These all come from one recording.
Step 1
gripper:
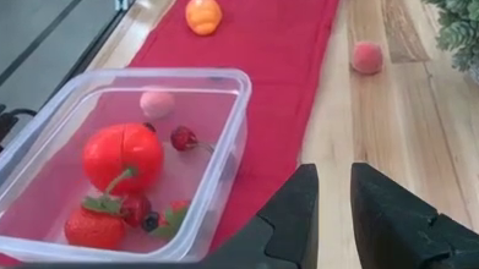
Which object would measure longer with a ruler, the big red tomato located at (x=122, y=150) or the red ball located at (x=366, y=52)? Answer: the big red tomato
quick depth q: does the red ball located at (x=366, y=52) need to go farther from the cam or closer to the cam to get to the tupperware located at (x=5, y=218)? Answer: closer
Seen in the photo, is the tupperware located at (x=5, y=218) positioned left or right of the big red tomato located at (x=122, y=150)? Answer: left
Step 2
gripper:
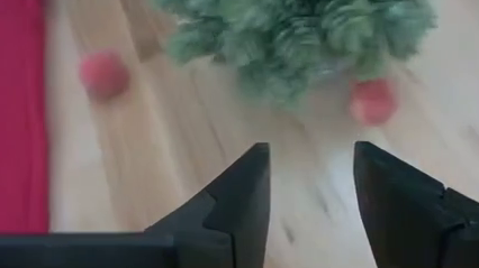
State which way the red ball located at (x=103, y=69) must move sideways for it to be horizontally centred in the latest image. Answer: right
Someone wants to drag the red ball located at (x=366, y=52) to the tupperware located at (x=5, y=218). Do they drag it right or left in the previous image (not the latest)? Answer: left
